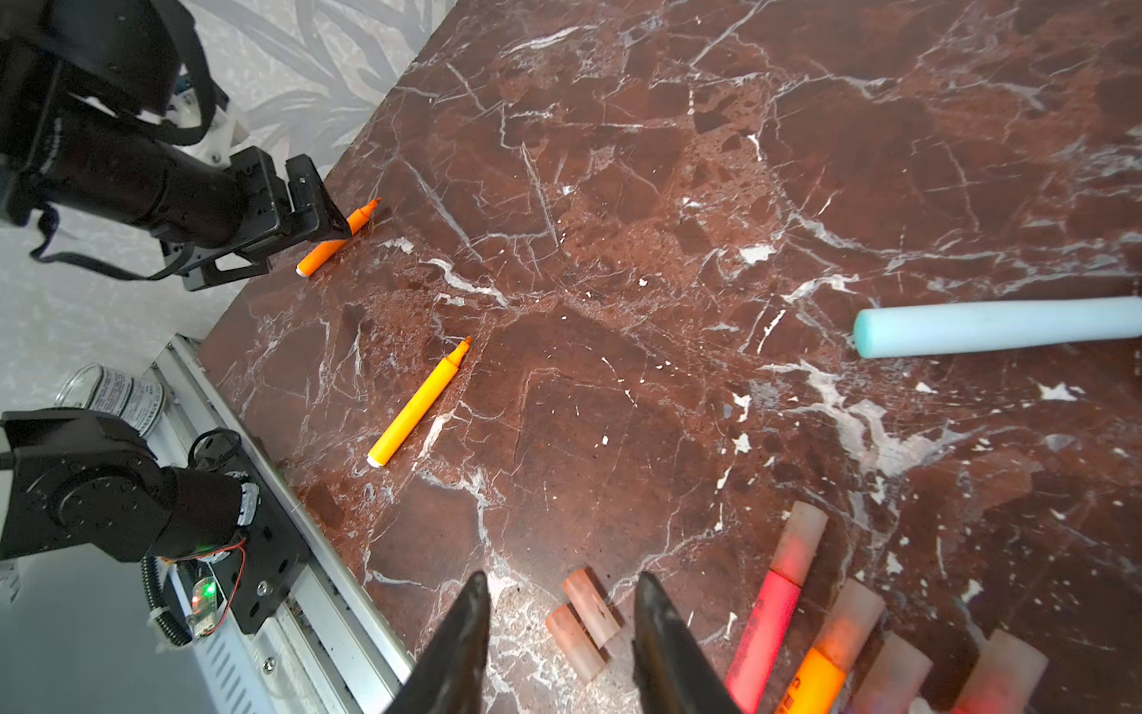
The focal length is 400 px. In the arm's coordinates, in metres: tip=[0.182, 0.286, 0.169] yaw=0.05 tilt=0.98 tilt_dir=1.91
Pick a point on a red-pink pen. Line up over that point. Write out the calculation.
Red-pink pen: pixel (771, 616)
Where the gripper would land: (662, 577)
Offset right in the image ≈ 0.051 m
Offset up in the image ≈ -0.016 m
Image right, in the arm's axes = (cos(yaw), sin(yaw)) = (cos(0.05), sin(0.05)) = (0.999, 0.050)
Image up, in the arm's axes = (-sin(yaw), cos(yaw)) = (-0.050, 0.999)
Move = offset right * image right + offset up * image up = 0.051 * (0.999, 0.050) + (-0.016) * (-0.050, 0.999) = (0.052, -0.013) m
Goal = tip + move = (0.182, 0.286) + (0.052, -0.013) = (0.234, 0.273) m
Length of the move = sqrt(0.052^2 + (-0.013)^2) = 0.054 m
Lined up before the move (within 0.02 m)? 0.054 >= 0.02, so no
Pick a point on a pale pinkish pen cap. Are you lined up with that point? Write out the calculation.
Pale pinkish pen cap: pixel (806, 522)
Where the gripper would land: (662, 577)
Offset right in the image ≈ 0.076 m
Offset up in the image ≈ 0.023 m
Image right, in the arm's axes = (cos(yaw), sin(yaw)) = (cos(0.05), sin(0.05)) = (0.999, 0.050)
Image up, in the arm's axes = (-sin(yaw), cos(yaw)) = (-0.050, 0.999)
Move = offset right * image right + offset up * image up = 0.076 * (0.999, 0.050) + 0.023 * (-0.050, 0.999) = (0.075, 0.027) m
Goal = tip + move = (0.182, 0.286) + (0.075, 0.027) = (0.257, 0.313) m
Length of the move = sqrt(0.075^2 + 0.027^2) = 0.080 m
Lined up (within 0.02 m)? 0.080 >= 0.02, so no
